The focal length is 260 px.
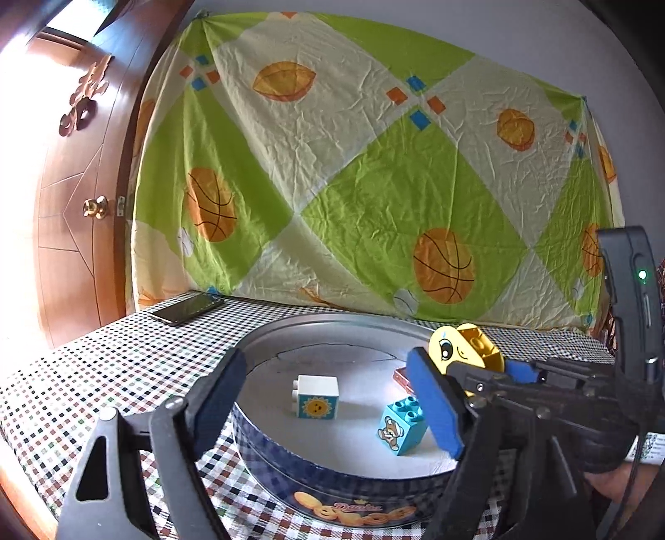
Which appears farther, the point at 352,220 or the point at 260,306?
the point at 260,306

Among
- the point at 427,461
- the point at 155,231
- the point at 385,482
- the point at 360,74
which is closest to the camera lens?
the point at 385,482

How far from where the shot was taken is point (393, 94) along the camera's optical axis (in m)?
0.412

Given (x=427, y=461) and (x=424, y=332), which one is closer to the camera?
(x=427, y=461)

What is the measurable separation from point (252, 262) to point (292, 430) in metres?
0.390

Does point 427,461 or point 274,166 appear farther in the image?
point 274,166

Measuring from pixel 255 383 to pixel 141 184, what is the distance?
539 mm

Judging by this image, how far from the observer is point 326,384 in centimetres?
22.7

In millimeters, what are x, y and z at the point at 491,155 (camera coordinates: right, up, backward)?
(368, 286, -422)

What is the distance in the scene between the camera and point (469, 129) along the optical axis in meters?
0.415

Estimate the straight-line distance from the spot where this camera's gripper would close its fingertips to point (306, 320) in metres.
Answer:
0.201

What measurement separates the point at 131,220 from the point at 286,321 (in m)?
0.515

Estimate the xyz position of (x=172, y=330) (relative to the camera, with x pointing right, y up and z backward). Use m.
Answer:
(-0.247, -0.075, -0.353)

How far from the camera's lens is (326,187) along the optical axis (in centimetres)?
46.8

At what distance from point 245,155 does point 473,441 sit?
0.570m

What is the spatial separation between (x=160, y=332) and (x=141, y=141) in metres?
0.491

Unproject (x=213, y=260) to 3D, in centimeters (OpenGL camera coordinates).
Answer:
(-23.9, 5.1, -50.7)

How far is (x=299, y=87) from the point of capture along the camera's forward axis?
420mm

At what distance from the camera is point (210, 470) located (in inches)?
5.45

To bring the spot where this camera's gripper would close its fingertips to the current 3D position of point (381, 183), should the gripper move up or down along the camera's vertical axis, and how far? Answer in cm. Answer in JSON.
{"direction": "up", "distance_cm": 23.0}

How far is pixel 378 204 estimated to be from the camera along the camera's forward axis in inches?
18.49

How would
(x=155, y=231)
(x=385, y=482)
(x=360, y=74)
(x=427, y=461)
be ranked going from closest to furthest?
(x=385, y=482) → (x=427, y=461) → (x=360, y=74) → (x=155, y=231)

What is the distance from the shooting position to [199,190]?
0.474 m

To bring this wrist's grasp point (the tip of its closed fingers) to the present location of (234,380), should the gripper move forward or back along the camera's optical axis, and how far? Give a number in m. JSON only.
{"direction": "back", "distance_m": 0.036}

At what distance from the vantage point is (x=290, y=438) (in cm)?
18.7

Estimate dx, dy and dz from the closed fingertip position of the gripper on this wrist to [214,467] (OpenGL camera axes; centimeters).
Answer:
(-8.4, -10.5, -1.2)

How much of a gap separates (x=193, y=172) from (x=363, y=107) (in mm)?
385
